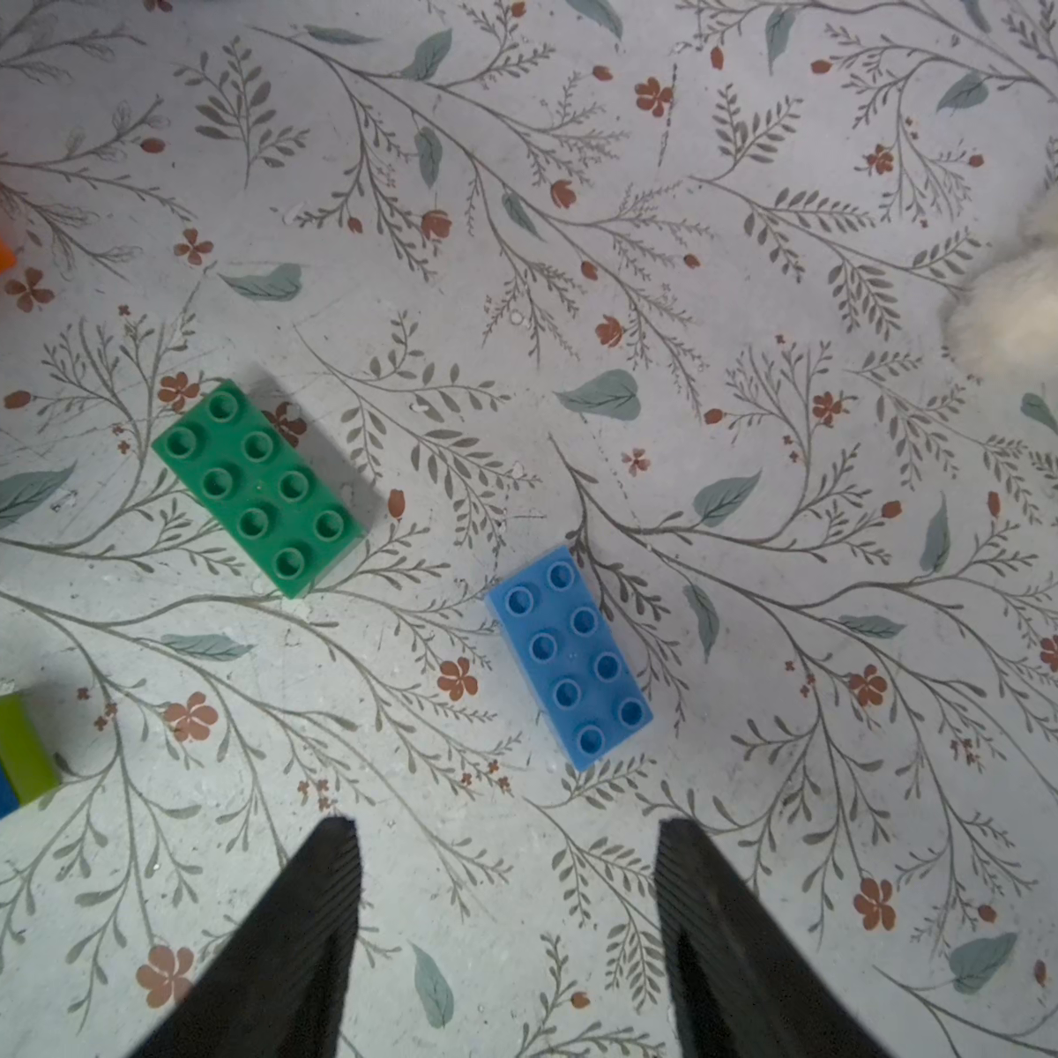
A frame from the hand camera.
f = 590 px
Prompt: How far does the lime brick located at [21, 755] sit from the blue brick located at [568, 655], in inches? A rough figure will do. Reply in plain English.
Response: Going straight from the blue brick located at [568, 655] to the lime brick located at [21, 755] covers 7 in.

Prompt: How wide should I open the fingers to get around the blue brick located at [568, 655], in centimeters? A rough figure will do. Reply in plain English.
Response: The width across the blue brick located at [568, 655] works out to 3 cm.

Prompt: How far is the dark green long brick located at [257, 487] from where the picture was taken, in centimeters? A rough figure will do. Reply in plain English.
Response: The range from the camera to the dark green long brick located at [257, 487] is 19 cm.

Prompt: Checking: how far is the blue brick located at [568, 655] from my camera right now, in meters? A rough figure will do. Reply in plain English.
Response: From where the picture was taken, the blue brick located at [568, 655] is about 0.20 m away.

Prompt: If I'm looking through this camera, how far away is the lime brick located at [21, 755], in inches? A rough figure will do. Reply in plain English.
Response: In camera coordinates, the lime brick located at [21, 755] has a depth of 7 in.

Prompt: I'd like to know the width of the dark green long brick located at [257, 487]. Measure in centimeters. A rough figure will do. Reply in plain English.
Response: The width of the dark green long brick located at [257, 487] is 3 cm.

